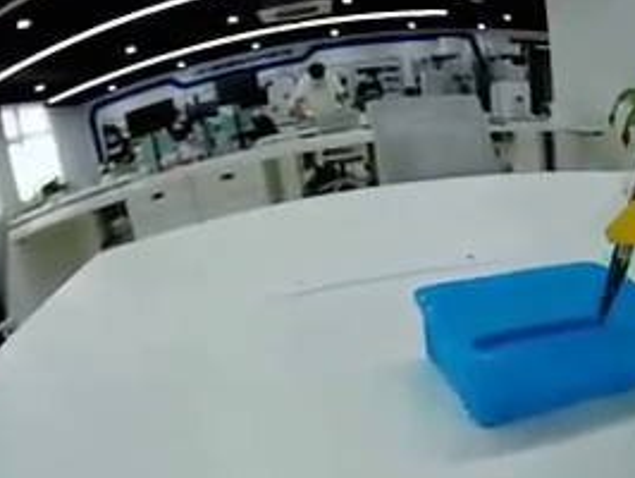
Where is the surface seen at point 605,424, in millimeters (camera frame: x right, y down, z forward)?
(177, 104, 257)

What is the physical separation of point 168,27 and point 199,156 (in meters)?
1.595

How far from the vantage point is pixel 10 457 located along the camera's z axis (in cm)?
35.4

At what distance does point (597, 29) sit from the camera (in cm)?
265.4

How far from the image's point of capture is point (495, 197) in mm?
871

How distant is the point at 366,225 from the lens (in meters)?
0.781

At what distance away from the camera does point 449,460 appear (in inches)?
10.07

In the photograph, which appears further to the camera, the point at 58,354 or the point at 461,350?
the point at 58,354

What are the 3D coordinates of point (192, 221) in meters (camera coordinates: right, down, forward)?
(-0.668, -0.124, 2.683)

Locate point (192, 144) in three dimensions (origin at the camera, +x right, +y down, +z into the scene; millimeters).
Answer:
(-1343, -1086, 5340)

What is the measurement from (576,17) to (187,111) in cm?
398.7

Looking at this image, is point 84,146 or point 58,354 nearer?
point 58,354

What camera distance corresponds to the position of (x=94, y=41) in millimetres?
4858

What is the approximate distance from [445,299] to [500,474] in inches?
6.00

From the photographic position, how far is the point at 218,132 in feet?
17.319

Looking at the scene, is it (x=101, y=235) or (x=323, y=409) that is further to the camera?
(x=101, y=235)

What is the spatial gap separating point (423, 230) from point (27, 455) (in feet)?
1.867

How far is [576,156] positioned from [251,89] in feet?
11.451

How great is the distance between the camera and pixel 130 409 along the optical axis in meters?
0.383

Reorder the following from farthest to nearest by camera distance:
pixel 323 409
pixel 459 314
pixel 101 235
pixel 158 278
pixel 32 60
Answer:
pixel 32 60, pixel 101 235, pixel 158 278, pixel 459 314, pixel 323 409

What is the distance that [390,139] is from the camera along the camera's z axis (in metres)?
1.724

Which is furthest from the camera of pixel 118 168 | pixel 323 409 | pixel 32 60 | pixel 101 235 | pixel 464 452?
pixel 118 168

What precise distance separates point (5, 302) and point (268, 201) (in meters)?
1.472
